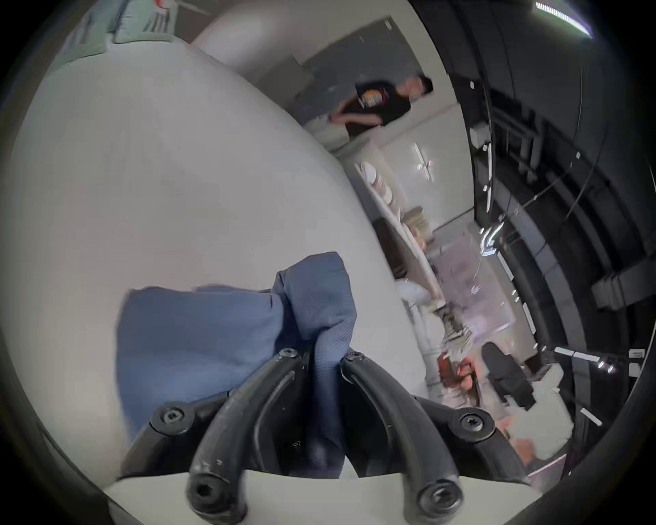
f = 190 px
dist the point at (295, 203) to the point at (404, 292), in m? That's roughly 2.17 m.
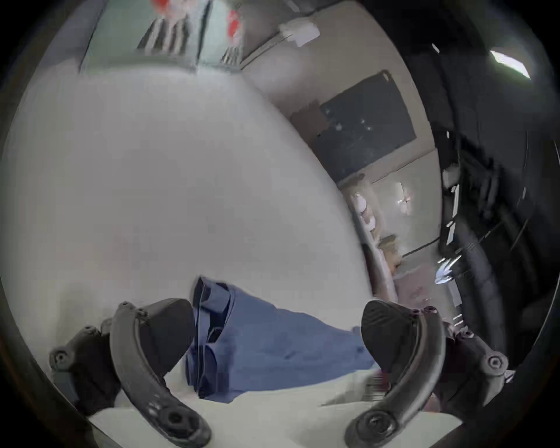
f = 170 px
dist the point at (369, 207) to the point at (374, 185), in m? That's roughly 0.55 m.
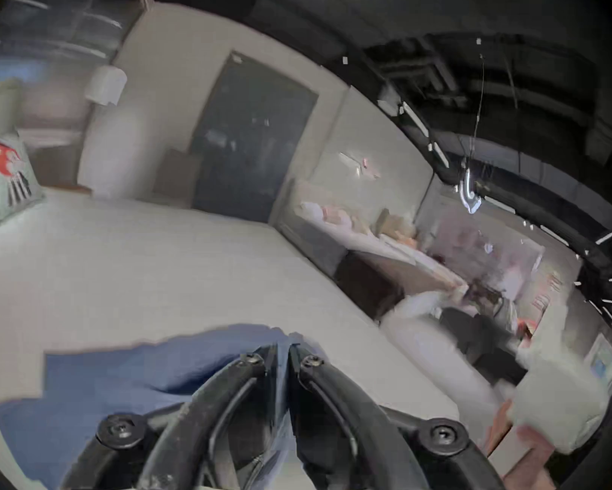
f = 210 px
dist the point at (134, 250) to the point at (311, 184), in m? That's roughly 2.86 m.
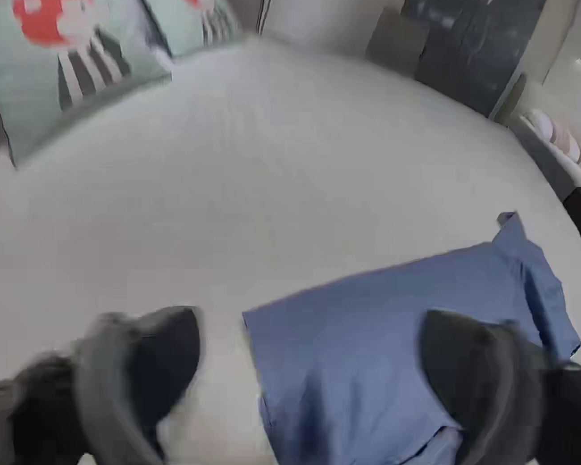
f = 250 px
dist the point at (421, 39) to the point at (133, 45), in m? That's roughly 1.77 m.
